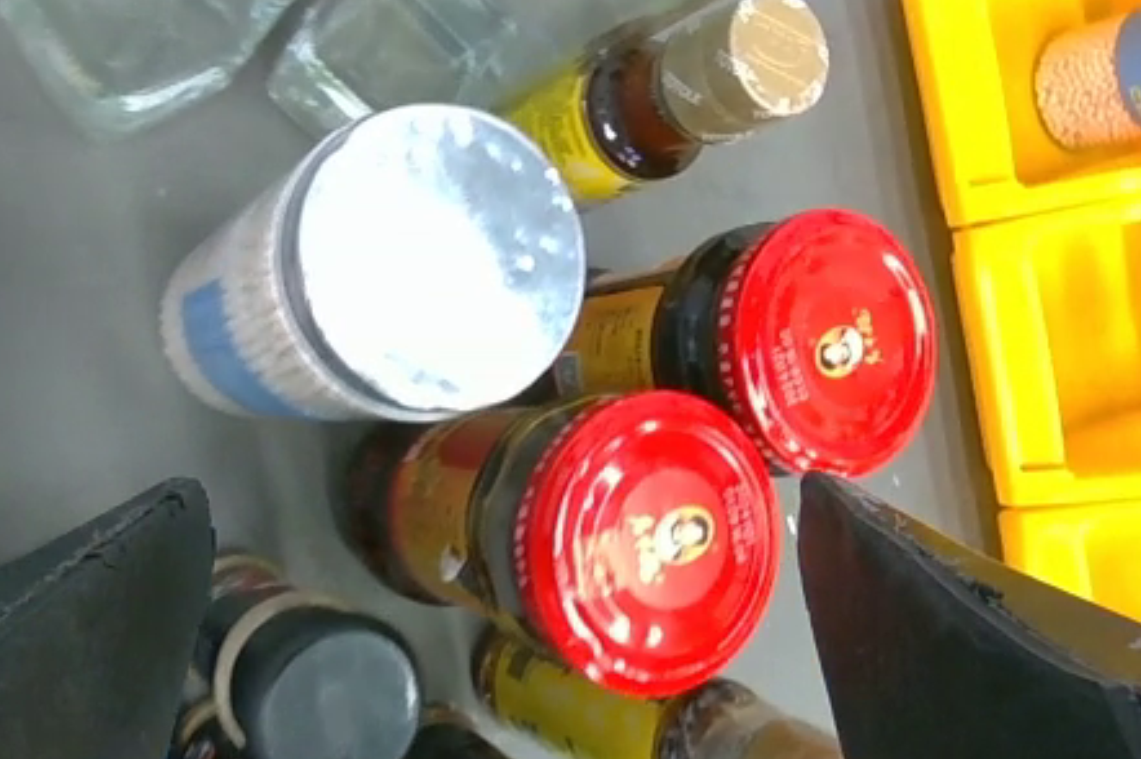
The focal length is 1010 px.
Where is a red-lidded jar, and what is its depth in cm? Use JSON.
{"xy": [602, 525], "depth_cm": 21.0}
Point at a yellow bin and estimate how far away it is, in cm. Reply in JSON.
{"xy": [1137, 323], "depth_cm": 51.2}
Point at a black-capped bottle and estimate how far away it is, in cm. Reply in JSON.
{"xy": [311, 680], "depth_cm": 21.0}
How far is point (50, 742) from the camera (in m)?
0.10
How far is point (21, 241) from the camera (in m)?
0.28
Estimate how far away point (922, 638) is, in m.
0.10
